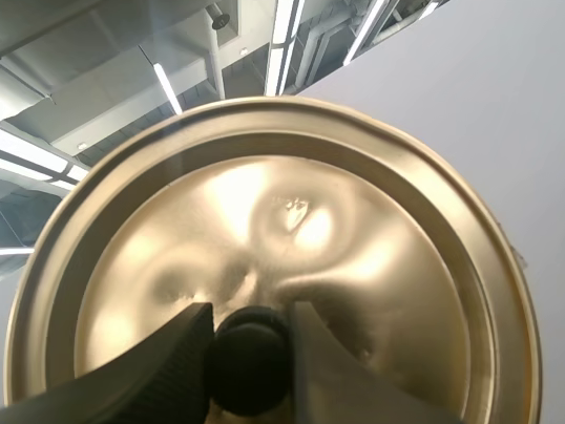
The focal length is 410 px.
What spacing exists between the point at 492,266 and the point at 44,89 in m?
2.835

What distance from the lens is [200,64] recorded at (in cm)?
286.0

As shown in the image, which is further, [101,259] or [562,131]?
[562,131]

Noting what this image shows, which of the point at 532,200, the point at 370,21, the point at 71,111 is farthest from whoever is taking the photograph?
the point at 370,21

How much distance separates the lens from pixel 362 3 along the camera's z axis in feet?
10.423

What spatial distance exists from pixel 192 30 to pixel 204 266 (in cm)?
272.1

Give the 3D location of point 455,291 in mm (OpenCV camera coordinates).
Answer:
(56, 26, 130)

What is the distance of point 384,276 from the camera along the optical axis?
13.3 cm

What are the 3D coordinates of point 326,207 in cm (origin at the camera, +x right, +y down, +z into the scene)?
(1.5, -0.2, 13.9)

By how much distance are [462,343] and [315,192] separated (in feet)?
0.225

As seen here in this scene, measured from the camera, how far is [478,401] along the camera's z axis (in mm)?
124

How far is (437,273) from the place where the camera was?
132mm

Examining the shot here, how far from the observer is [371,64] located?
387 millimetres

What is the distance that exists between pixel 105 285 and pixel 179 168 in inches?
1.91

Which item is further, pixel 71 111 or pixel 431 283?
pixel 71 111

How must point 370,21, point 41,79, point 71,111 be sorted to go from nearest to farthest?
point 41,79
point 71,111
point 370,21

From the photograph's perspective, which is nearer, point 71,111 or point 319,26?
point 71,111

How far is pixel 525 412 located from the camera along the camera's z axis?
11.7cm

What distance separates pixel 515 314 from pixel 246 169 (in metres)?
0.099

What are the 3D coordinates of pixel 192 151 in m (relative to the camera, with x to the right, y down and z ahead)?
(-0.031, -0.021, 0.143)

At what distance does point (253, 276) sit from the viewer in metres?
0.136

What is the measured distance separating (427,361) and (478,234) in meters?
0.044

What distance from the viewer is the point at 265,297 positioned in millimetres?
135
